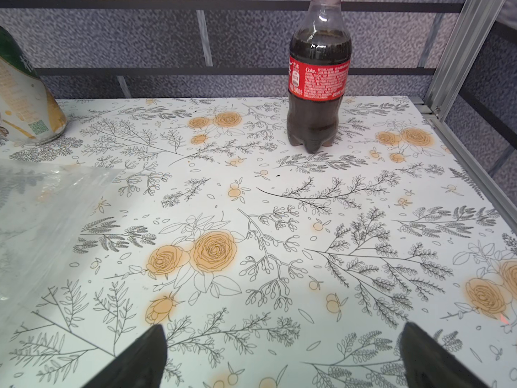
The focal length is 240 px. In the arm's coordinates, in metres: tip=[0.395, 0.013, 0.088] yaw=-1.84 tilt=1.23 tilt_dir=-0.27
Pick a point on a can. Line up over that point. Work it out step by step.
Can: pixel (2, 85)
Spot straight below the gripper: (280, 378)
Offset right in the image ≈ -0.294 m
Offset up in the image ≈ 0.223 m
Image right, in the arm's axes = (cos(yaw), sin(yaw)) = (cos(-1.84), sin(-1.84)) = (-0.266, -0.964)
Image up, in the arm's axes = (-sin(yaw), cos(yaw)) = (0.964, -0.266)
Move = offset right × image right + offset up × image up = -0.294 × (-0.266, -0.964) + 0.223 × (0.964, -0.266) = (0.293, 0.224) m
Target = tip + move = (0.395, 0.013) + (0.293, 0.224) = (0.688, 0.237) m
Distance to move = √(0.293² + 0.224²) = 0.369 m
Lined up before the move (within 0.02 m)? 0.369 ≥ 0.02, so no
